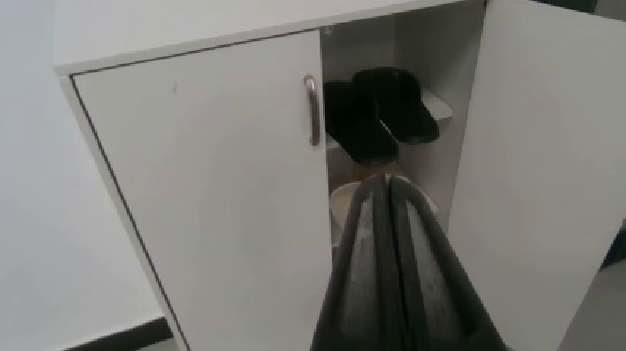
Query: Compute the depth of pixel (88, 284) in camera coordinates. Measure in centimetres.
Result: Around 96.4 centimetres.
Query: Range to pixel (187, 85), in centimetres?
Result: It's 50.3 centimetres away.
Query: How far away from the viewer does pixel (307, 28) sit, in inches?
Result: I'd say 20.4 inches.
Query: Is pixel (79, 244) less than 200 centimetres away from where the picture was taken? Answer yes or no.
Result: Yes.
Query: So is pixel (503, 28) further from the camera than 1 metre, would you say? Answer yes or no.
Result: No.
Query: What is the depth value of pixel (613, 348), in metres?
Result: The camera is 1.041 metres from pixel (613, 348).
